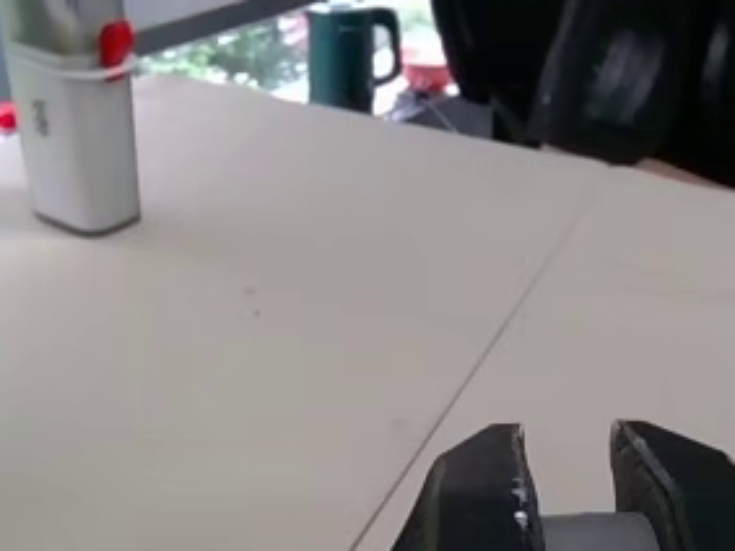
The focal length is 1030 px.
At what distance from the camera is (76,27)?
534 millimetres

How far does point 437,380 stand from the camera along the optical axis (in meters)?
0.476

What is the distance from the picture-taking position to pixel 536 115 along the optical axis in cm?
93.0

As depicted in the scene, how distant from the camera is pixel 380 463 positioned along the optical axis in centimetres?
42.2

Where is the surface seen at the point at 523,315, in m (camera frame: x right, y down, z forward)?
(0.082, 0.022, 0.535)

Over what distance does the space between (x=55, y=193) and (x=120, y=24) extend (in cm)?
9.6

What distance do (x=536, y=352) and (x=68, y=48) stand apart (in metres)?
0.275

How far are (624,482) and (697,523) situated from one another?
0.021 meters

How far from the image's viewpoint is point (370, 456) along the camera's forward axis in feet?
1.394

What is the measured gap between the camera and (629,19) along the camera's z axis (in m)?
0.902

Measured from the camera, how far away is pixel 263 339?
500mm

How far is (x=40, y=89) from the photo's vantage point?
0.545 metres

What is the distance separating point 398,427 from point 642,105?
1.816 feet

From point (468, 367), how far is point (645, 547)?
0.410 meters

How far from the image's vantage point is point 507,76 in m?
1.104

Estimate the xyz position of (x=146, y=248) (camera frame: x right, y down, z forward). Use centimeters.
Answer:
(-11.8, -1.3, 57.3)

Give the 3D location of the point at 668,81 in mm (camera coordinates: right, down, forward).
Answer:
(265, -170, 903)
